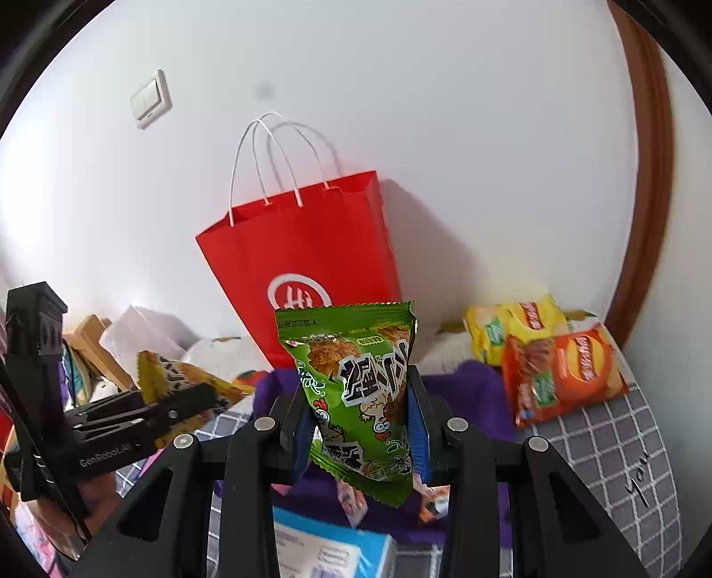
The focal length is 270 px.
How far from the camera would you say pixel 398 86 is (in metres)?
0.26

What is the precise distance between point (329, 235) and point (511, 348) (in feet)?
0.88

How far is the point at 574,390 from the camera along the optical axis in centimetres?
25.6

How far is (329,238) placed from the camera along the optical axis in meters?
0.28

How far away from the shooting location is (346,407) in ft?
0.28

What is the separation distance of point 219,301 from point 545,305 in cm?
60.8

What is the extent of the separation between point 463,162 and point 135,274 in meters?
0.72

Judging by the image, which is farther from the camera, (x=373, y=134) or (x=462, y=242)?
(x=462, y=242)

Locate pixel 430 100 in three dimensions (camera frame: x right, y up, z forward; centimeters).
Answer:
(8.5, 25.3, 26.6)

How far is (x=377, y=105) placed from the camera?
279 millimetres

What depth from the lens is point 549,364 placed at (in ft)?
0.91

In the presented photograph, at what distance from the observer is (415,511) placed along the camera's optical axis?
0.23 m

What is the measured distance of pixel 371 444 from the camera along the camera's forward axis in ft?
0.29

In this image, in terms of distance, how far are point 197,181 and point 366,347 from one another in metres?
0.43

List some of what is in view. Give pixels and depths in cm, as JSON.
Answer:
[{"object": "purple cloth", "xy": [476, 391], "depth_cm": 31.4}, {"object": "green snack packet", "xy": [361, 391], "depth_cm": 8.7}]

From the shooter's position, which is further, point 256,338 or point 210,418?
point 256,338

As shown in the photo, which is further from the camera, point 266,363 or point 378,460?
point 266,363

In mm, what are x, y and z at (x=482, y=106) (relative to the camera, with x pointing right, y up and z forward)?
(154, 251, 259)
